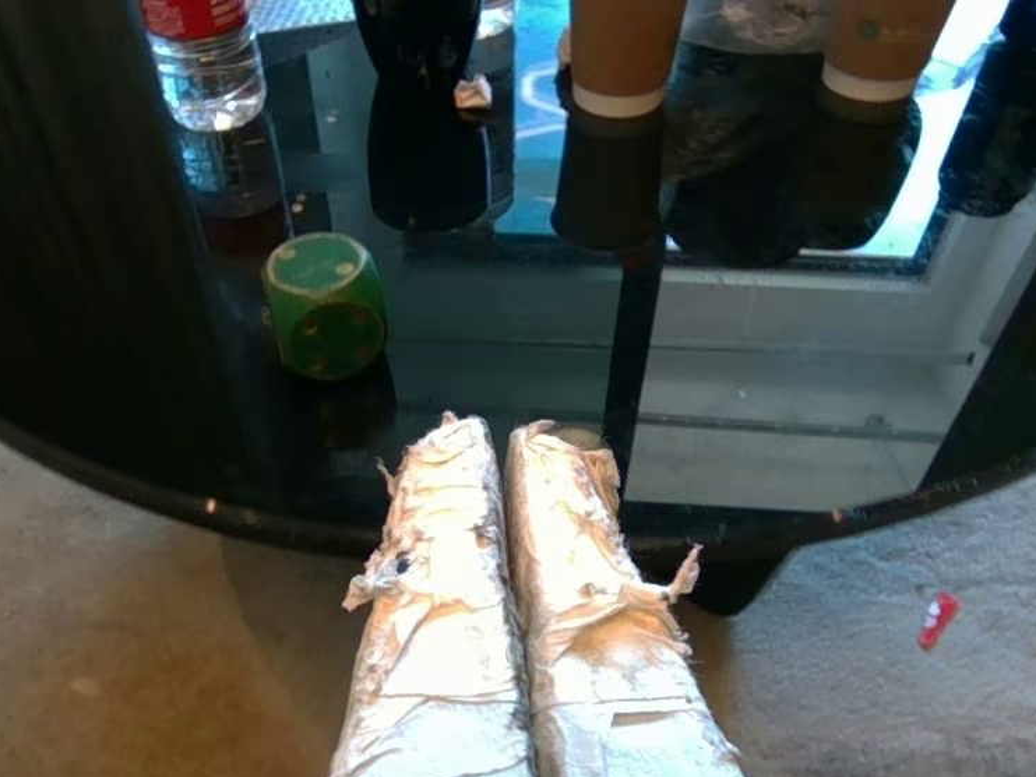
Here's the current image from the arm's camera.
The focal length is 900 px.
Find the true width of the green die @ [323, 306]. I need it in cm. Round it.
5 centimeters.
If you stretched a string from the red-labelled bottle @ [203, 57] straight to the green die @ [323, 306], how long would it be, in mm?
262 millimeters.
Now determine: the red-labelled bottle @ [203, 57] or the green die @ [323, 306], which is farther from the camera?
The red-labelled bottle.
